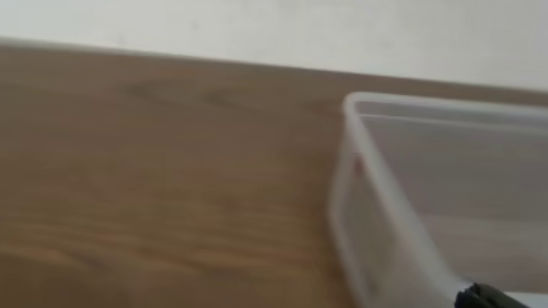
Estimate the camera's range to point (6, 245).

Roughly 12.0 inches.

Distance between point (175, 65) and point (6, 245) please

Roughly 12.7 inches in a straight line.

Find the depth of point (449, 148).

About 15.0 inches from the camera.

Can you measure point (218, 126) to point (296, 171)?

Roughly 3.7 inches in a straight line.

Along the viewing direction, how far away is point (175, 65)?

22.7 inches from the camera.

